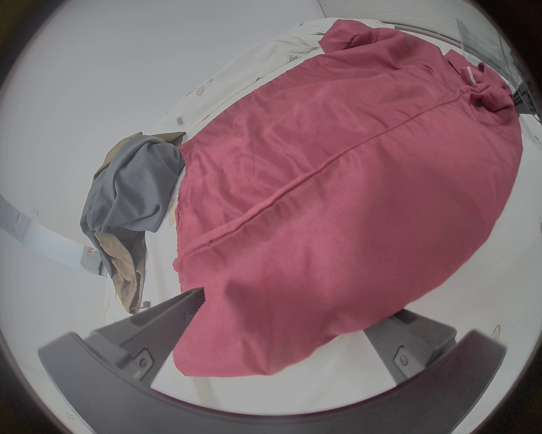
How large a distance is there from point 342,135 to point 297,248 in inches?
4.35

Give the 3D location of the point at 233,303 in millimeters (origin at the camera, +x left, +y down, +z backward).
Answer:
(24, 54, -84)

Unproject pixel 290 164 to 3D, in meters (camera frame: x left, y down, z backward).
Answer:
(-0.018, -0.050, -0.132)

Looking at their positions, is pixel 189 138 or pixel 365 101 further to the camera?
pixel 189 138

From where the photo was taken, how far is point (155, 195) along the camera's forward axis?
217 millimetres

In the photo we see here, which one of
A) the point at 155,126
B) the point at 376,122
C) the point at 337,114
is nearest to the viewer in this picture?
the point at 376,122

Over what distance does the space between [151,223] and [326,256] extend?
0.964ft

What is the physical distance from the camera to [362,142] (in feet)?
0.331

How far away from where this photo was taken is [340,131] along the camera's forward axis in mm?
118

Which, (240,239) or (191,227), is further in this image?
(191,227)

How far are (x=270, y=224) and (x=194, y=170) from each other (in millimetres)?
200

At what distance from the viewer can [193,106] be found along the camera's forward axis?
397 mm

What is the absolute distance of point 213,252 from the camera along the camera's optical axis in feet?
0.352

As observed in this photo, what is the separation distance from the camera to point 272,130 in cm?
16.7

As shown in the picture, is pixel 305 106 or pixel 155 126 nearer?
pixel 305 106

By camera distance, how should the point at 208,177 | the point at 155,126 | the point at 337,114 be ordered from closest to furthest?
1. the point at 337,114
2. the point at 208,177
3. the point at 155,126

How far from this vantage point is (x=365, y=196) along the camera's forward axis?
0.235 feet

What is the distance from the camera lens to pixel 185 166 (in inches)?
11.33

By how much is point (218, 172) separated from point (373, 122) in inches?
7.41

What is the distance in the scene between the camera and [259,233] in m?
0.099

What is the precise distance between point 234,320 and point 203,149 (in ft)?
0.892

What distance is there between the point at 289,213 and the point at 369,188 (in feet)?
0.164

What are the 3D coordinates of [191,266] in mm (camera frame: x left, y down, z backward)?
(66, 41, -111)
